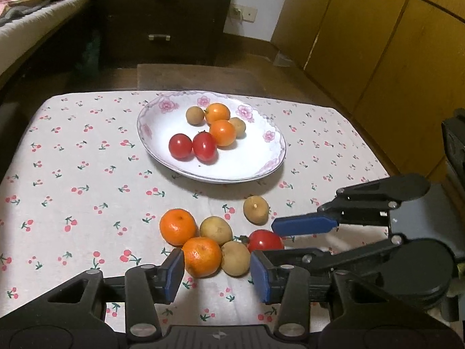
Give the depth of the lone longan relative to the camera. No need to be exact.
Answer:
24 centimeters
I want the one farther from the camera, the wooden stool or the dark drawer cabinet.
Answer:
The dark drawer cabinet
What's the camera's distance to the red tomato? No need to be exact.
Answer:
22 centimeters
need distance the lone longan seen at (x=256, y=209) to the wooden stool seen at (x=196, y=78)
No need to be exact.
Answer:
35 centimeters
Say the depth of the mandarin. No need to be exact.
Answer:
19 centimeters
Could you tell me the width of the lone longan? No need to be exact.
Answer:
3 centimeters
